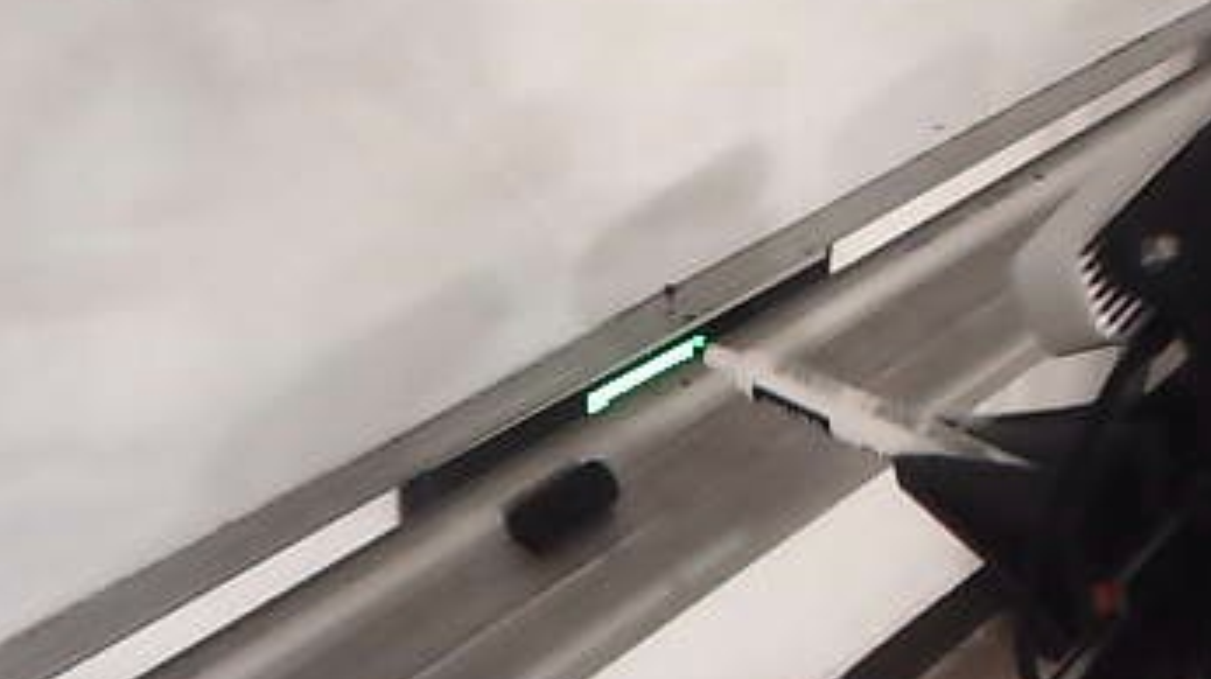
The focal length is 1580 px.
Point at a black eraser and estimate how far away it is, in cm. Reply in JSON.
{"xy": [561, 505], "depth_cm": 46.6}
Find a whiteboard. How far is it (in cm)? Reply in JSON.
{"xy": [64, 82], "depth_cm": 31.7}
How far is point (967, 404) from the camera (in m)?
0.519
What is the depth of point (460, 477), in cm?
46.7
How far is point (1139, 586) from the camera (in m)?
0.349
